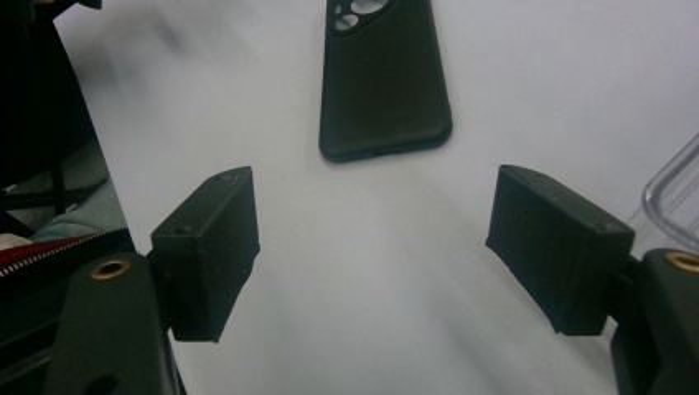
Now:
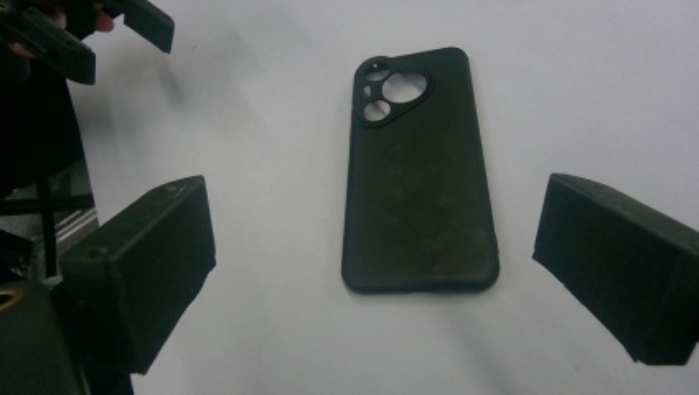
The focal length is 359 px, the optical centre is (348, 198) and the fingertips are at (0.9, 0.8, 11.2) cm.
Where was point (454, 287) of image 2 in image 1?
[415, 144]
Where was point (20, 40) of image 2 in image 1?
out of view
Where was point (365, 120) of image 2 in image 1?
[336, 30]
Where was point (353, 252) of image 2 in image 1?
[329, 127]
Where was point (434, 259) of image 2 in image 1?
[397, 122]
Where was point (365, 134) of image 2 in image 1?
[337, 40]
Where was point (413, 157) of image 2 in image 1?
[378, 52]
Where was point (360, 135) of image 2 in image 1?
[332, 42]
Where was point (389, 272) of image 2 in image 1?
[359, 137]
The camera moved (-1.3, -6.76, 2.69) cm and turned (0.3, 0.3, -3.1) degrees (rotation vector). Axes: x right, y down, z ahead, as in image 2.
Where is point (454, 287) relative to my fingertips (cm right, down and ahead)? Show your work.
Same point in image 1: (415, 144)
Lens distortion: small
Corrected for the turn = (415, 144) rotated by (-0.3, -0.3, 3.1) degrees = (416, 150)
Disparity in y = 150 - 287 = -137 px
Pixels from centre = 150 - 198 = -48 px
Depth = (focal length * move down - pixels from centre * move ahead) / disparity = (359 * (-6.76) - (-48) * 2.69) / (-137) = (-2426.84 - (-129.12)) / (-137) = -2297.72 / (-137) = 16.8 cm
Right of the camera = (x - centre x) * depth / focal length = (454 - 348) * 16.8 / 359 = 5.0 cm
Down from the camera = (y - centre y) * depth / focal length = (287 - 198) * 16.8 / 359 = 4.2 cm
Offset = (right, down, depth) - fingertips = (5.0, 4.2, 16.8) - (0.9, 0.8, 11.2) = (4.1, 3.4, 5.6) cm
Between the fingers? no
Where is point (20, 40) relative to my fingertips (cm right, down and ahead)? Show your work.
Same point in image 1: out of view, so can't triangulate
Estimated depth ~ 19.7 cm
Right of the camera ~ -18.1 cm
Down from the camera ~ -8.8 cm
Offset = (right, down, depth) - fingertips = (-18.1, -8.8, 19.7) - (0.9, 0.8, 11.2) = (-19.0, -9.6, 8.5) cm
Between the fingers? no
